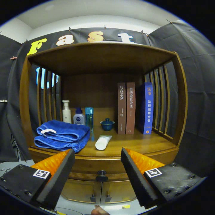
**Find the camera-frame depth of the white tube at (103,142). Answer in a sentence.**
The white tube at (103,142) lies at roughly 11.1 inches from the camera.

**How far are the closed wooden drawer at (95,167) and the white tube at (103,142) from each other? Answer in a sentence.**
From the closed wooden drawer at (95,167) to the white tube at (103,142) it is 3.7 inches.

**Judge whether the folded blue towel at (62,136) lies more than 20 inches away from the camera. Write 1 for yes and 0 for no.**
0

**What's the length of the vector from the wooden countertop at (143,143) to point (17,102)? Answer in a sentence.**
The segment joining the wooden countertop at (143,143) and point (17,102) has a length of 52.0 inches.

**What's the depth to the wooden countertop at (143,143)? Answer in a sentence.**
The depth of the wooden countertop at (143,143) is 12.6 inches.

